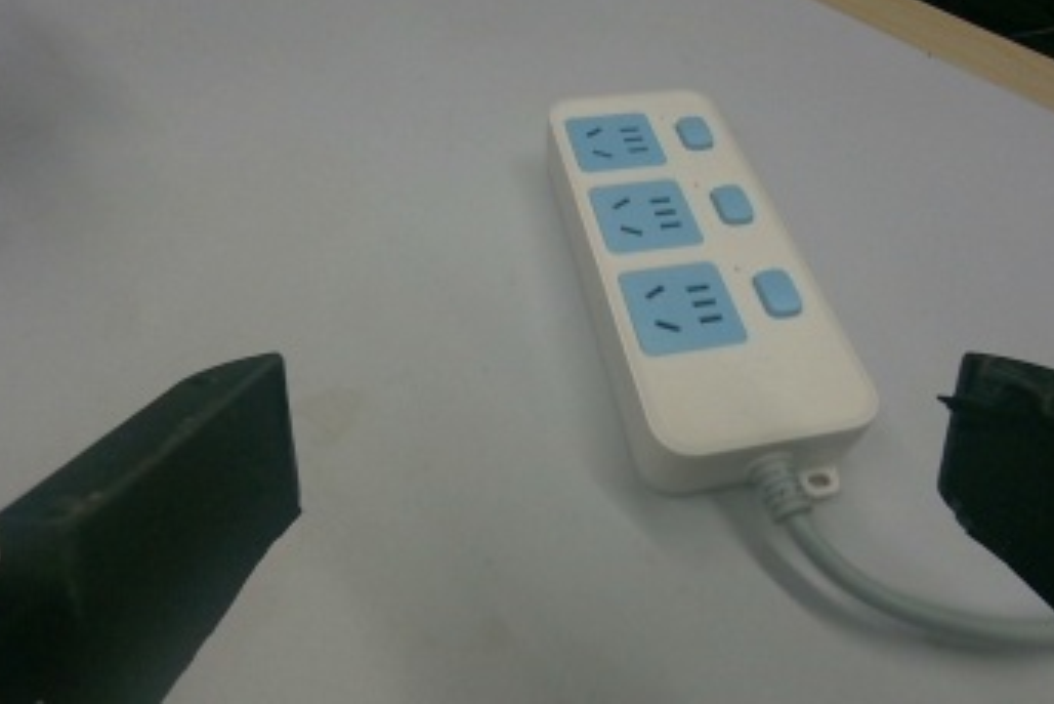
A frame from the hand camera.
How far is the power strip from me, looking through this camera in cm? Around 21.6 centimeters.
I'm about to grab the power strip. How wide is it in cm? Around 7.3 centimeters.
